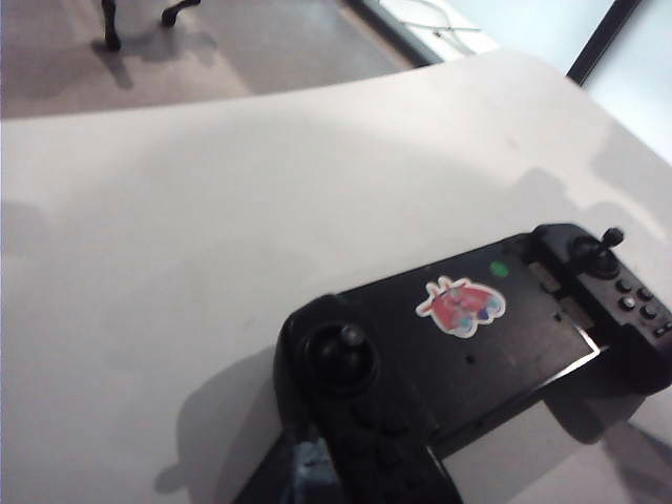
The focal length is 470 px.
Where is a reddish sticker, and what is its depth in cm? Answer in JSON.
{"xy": [460, 305], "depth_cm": 24.2}
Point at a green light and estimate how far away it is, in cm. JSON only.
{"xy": [498, 268], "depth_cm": 26.6}
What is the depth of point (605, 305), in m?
0.254
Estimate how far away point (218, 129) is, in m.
0.319
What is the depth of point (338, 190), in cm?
31.4
